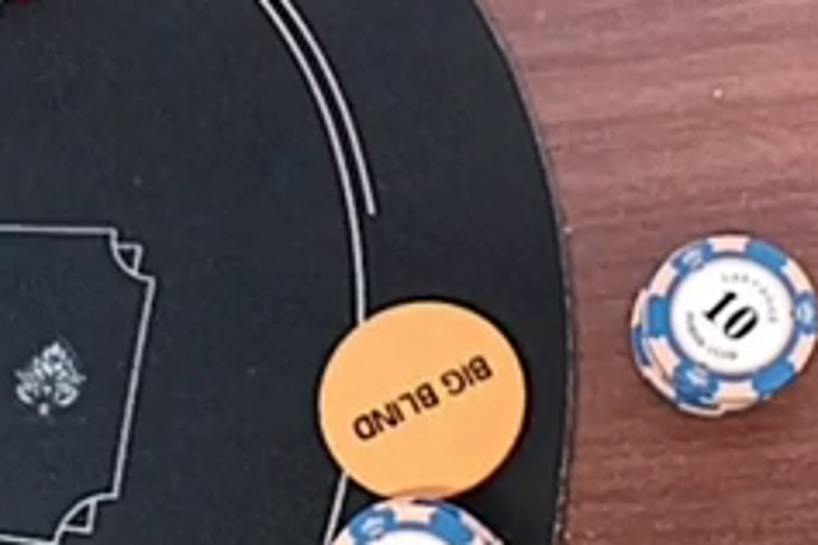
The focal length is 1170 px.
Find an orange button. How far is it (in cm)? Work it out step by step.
Position in the image: (422, 388)
Edges: (319, 398), (526, 398)
Span in the image = 526 - 319 = 207 px
Physical span ≈ 4.9 cm
Distance = focal length · physical span / span in the image = 1170 · 4.9 / 207 = 27.7 cm
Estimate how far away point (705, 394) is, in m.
0.25
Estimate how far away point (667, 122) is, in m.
0.30
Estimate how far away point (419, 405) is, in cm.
26.8
